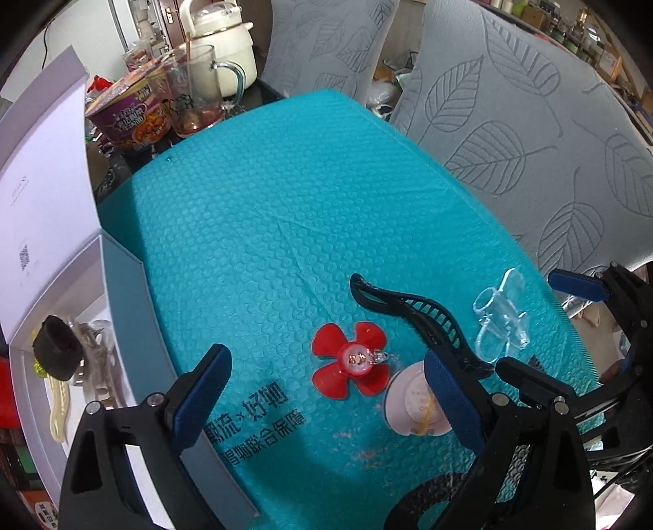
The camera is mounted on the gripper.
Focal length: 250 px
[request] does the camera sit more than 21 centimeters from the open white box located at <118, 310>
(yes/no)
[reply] No
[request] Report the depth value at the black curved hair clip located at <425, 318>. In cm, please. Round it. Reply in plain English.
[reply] From the lens, the black curved hair clip located at <425, 318> is about 14 centimeters away.
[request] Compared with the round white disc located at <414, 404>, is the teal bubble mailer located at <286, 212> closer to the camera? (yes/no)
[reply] No
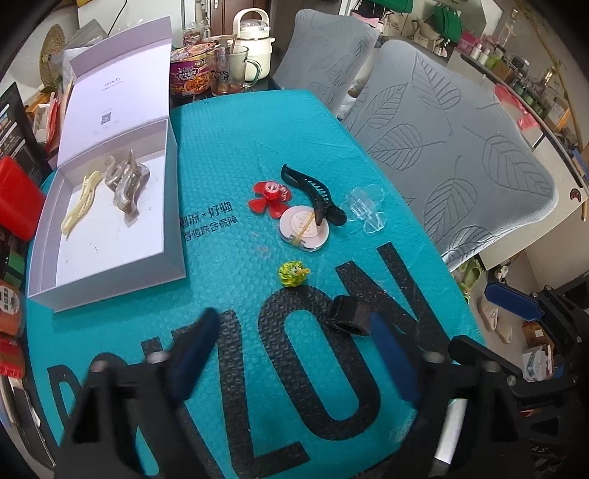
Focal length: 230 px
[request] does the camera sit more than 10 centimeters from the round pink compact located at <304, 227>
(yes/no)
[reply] Yes
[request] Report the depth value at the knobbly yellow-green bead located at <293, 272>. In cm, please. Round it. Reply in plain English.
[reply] From the lens, the knobbly yellow-green bead located at <293, 272> is about 21 centimeters away.
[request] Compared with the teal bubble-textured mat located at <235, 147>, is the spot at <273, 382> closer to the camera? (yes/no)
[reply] Yes
